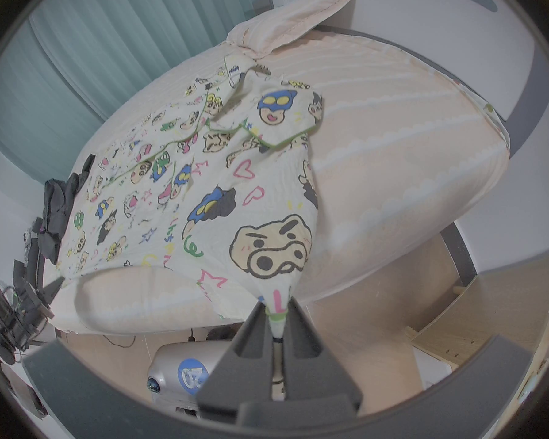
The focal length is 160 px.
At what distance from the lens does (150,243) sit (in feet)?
0.47

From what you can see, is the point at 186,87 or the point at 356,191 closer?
the point at 356,191

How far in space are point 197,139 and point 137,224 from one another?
14.8 centimetres

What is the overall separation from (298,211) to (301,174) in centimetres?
4.0

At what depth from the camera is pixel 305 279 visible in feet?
0.43

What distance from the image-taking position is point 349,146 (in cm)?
15.6

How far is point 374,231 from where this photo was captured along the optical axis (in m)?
0.13

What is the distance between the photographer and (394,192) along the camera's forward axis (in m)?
0.13

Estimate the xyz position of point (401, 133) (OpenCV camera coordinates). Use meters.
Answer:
(0.159, -0.105, 0.148)

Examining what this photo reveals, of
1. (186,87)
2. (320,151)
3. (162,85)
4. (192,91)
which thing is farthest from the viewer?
(162,85)

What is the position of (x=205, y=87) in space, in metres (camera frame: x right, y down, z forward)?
(-0.159, -0.304, 0.278)

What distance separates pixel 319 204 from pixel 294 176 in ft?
0.12

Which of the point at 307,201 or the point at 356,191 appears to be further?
the point at 356,191

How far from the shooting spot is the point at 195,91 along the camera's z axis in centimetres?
28.6

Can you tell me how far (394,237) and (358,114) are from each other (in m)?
0.16

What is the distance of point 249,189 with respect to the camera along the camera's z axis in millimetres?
126

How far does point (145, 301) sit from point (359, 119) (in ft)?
1.15

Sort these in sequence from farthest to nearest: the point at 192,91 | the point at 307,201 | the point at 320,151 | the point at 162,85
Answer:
the point at 162,85 → the point at 192,91 → the point at 320,151 → the point at 307,201

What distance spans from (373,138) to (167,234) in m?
0.25

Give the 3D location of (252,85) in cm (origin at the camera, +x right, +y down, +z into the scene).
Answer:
(-3.7, -22.9, 21.7)

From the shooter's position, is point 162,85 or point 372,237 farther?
point 162,85

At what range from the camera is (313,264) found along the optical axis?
13.0 cm

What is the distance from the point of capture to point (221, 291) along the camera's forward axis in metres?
0.10
